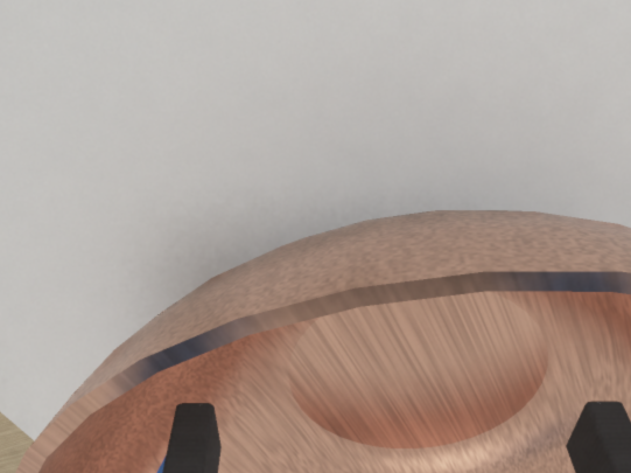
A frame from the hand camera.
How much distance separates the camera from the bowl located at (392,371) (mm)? roughly 154 millimetres
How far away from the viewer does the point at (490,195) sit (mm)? roughly 124 millimetres
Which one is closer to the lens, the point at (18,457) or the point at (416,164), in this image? the point at (416,164)
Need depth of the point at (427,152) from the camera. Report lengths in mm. roughly 118 millimetres
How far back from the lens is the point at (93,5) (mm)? roughly 101 millimetres
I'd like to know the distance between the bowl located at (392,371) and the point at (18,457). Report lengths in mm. roughly 1559 millimetres
